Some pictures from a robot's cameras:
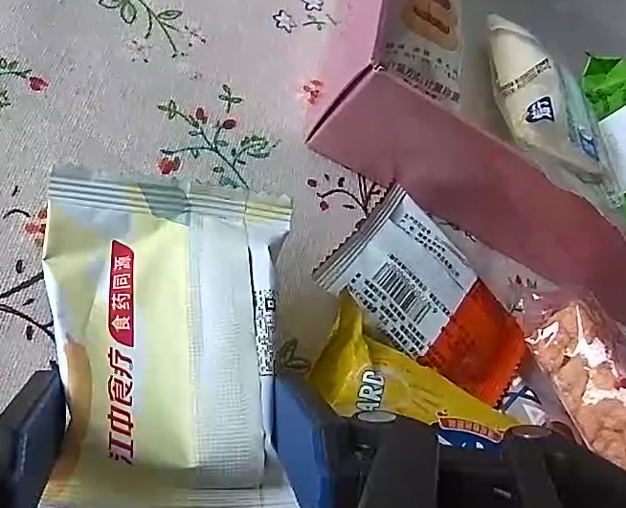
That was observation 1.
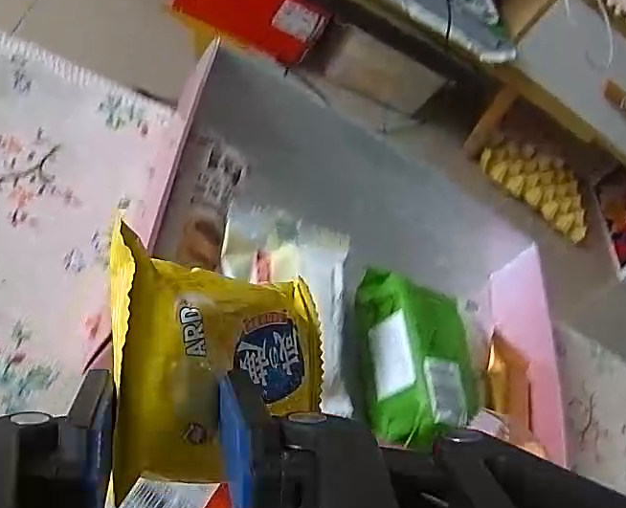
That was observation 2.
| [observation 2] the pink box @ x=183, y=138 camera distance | 12.2 inches |
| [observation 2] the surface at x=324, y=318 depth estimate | 12.2 inches |
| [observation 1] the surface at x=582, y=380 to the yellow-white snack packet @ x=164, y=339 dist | 5.8 inches |
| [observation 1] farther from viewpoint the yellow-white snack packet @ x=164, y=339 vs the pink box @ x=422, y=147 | the pink box |
